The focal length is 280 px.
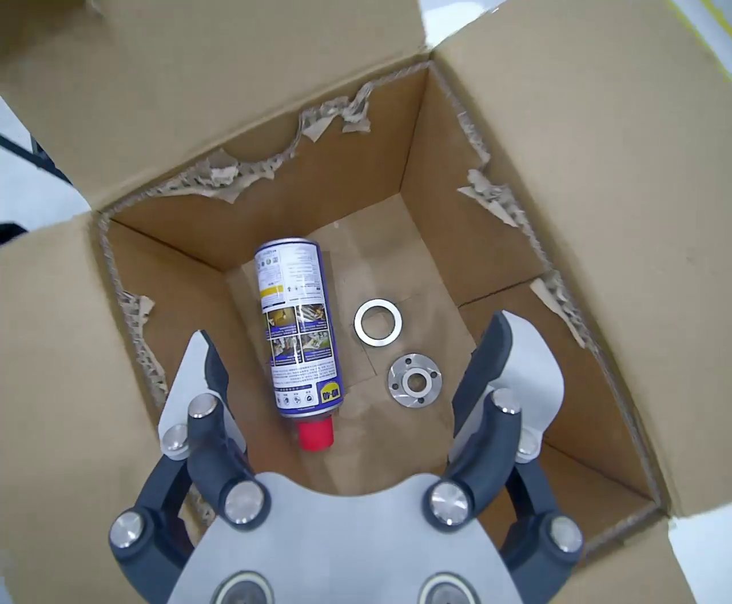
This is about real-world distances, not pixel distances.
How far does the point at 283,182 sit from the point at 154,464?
19.6 centimetres

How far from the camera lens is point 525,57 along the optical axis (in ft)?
0.513

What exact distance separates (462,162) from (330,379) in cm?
19.6

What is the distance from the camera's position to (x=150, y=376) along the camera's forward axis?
0.505 ft

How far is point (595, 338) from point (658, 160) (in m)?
0.108

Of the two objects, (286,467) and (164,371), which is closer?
(164,371)

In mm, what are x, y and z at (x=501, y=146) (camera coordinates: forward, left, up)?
(154, -79, 87)

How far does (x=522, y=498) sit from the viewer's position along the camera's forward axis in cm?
7.2

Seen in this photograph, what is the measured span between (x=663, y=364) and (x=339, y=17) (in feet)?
0.841

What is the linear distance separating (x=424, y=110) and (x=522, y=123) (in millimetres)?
69

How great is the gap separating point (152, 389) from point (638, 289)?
272mm

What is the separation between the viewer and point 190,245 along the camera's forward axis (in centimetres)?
23.5

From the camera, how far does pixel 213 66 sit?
5.55 inches

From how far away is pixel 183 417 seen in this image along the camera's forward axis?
81mm

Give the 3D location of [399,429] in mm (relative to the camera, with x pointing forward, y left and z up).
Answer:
(289, -38, -137)

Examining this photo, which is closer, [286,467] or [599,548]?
[599,548]

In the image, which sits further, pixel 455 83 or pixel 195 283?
pixel 195 283

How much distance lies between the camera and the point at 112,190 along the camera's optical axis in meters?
0.160

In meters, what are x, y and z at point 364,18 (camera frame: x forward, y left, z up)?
(0.144, -0.001, 0.156)

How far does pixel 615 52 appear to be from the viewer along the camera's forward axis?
148 mm

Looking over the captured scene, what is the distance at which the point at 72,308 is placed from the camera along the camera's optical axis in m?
0.144
